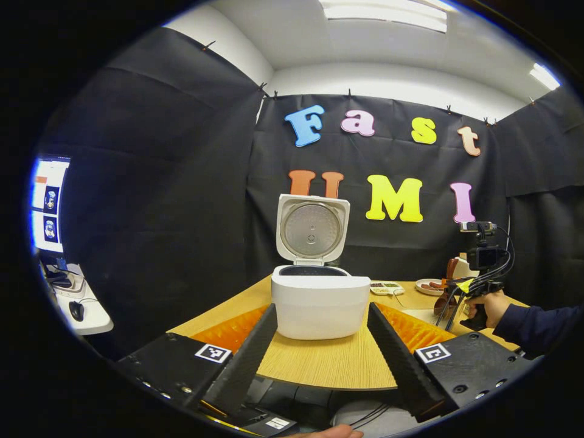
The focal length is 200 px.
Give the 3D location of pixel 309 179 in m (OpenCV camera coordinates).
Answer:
(0.095, -0.259, 1.105)

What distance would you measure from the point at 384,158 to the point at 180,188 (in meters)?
1.11

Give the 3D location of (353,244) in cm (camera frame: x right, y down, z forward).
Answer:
(33.4, 15.7, 101.1)

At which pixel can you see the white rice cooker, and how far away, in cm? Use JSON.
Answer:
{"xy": [319, 303], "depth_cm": 35.1}

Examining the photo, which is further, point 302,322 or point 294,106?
point 294,106

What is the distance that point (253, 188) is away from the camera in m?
1.17

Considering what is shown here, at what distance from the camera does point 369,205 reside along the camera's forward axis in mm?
1011

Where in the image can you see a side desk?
[81, 313]

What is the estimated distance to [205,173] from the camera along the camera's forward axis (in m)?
0.91

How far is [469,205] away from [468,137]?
21.87 inches

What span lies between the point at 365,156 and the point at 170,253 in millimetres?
1194

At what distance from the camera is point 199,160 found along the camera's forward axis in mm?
861

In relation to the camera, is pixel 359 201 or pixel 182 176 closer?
pixel 182 176

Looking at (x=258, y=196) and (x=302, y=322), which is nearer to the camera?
(x=302, y=322)

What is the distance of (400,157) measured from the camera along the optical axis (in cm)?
97.5

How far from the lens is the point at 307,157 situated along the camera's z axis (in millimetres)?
1118

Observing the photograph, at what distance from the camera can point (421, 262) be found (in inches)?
35.59

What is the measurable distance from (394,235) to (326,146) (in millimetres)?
724

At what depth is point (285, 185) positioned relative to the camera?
1133mm
